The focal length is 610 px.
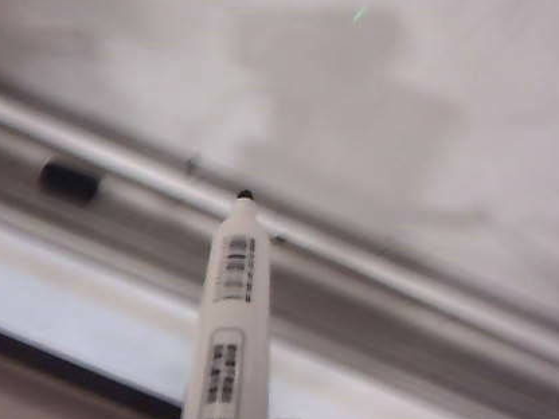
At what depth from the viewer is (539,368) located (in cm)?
40.8

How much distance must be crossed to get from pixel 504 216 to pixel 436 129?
71mm

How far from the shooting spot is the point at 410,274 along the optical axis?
1.309 ft

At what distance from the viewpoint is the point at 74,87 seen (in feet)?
1.19

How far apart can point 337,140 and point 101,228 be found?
15.3cm

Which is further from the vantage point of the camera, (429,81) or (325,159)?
(325,159)

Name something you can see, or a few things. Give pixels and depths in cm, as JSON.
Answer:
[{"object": "slim white-barrelled marker", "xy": [227, 347], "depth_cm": 11.1}, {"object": "long silver-grey metal whiteboard tray", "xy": [401, 318], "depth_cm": 40.0}, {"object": "small black cap", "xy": [67, 179], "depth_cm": 37.7}]

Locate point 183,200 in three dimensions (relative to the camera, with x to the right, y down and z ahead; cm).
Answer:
(-6.2, -0.6, 39.6)

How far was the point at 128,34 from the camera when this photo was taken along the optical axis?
327 mm

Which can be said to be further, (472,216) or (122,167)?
(122,167)

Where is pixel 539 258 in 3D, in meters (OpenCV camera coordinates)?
(0.152, 0.029, 0.361)

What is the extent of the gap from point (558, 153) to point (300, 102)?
5.25 inches

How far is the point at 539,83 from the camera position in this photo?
0.941 feet

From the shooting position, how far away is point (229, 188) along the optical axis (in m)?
0.39

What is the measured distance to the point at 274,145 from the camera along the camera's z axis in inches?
13.96

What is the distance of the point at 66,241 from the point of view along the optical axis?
35.6 centimetres

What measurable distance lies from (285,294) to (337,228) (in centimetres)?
5.3

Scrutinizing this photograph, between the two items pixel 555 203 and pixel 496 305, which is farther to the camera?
pixel 496 305
